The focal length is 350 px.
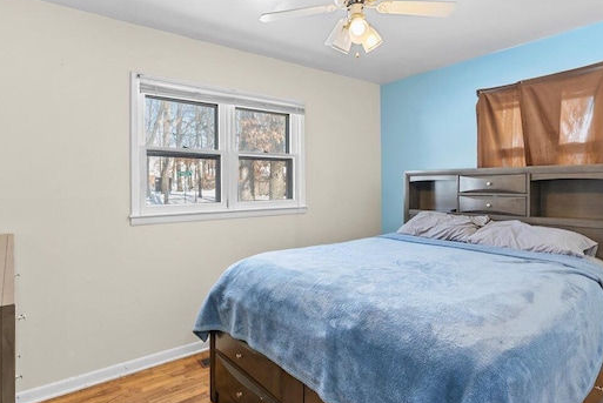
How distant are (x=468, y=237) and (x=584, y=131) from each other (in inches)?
47.1

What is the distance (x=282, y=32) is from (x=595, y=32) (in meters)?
2.39

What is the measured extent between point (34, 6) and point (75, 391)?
8.44 ft

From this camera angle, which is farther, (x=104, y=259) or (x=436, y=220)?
(x=436, y=220)

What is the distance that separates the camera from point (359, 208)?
409cm

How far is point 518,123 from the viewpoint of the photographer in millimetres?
3144

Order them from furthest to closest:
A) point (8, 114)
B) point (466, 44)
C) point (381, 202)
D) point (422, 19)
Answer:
point (381, 202) > point (466, 44) > point (422, 19) > point (8, 114)

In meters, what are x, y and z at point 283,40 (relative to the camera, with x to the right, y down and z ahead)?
(-0.15, -1.37, 2.92)

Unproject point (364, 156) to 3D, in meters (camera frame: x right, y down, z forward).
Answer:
(0.74, -0.53, 4.15)

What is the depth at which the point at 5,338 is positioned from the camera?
97 cm

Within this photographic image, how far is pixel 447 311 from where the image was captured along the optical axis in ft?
4.31

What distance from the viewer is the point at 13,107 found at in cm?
211

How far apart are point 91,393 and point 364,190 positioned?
319cm

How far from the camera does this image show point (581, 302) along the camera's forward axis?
1615 millimetres

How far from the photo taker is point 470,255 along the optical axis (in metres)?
2.35

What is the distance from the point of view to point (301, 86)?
11.7 feet

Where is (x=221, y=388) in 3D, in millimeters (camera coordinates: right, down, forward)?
(-492, 1140, 2123)

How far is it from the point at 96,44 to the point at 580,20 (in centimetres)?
355

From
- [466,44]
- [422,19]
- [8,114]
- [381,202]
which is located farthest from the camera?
[381,202]

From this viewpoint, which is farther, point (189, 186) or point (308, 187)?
point (308, 187)

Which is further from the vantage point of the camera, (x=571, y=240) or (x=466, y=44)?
(x=466, y=44)

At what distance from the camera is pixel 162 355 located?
271 centimetres

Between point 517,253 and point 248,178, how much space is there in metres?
2.23
